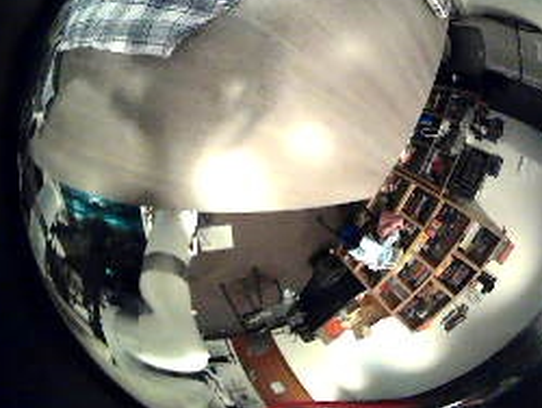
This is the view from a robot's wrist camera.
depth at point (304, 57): 182 mm.
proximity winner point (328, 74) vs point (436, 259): Point (328, 74).
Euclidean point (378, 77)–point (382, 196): 1935 mm.
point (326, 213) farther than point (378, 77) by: 1519 mm.
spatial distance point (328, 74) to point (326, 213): 1652 mm.
